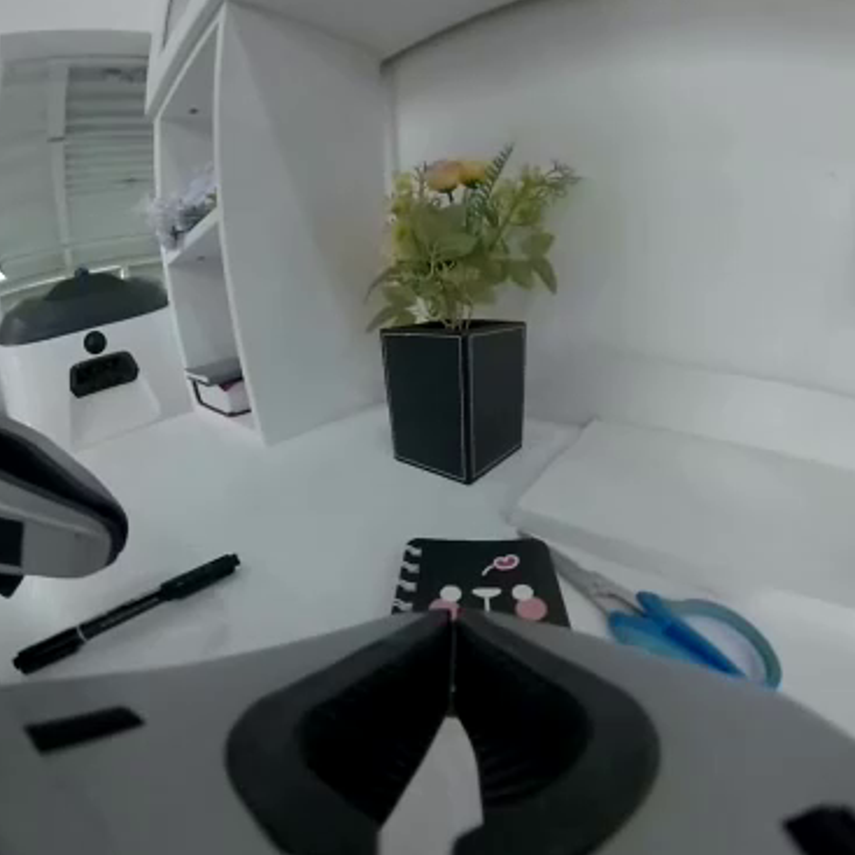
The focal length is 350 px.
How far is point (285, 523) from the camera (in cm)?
23.5
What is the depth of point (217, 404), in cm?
45.2
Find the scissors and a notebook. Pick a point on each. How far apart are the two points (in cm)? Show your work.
Scissors: pixel (697, 634), depth ≈ 12.5 cm
Notebook: pixel (483, 583), depth ≈ 16.9 cm
Gap in the image plane ≈ 9.3 cm
Depth gap = 16.9 - 12.5 = 4.4 cm
Distance = sqrt(gap in the image plane^2 + depth gap^2) = sqrt(9.3^2 + 4.4^2) = 10.3 cm
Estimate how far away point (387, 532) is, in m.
0.22
